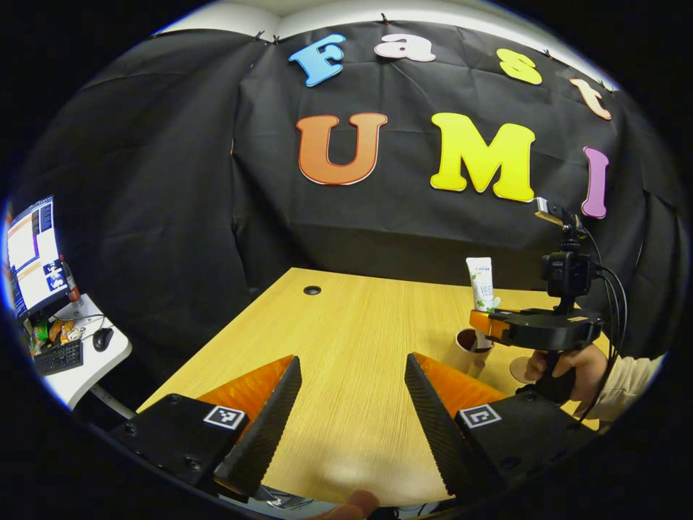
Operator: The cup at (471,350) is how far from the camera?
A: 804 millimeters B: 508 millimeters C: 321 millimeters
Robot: C: 321 millimeters
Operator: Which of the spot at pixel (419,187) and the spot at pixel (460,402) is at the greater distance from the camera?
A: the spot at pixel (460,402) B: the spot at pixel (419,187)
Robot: B: the spot at pixel (419,187)
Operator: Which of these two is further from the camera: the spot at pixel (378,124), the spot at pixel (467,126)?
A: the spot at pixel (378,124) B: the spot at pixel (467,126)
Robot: A: the spot at pixel (378,124)
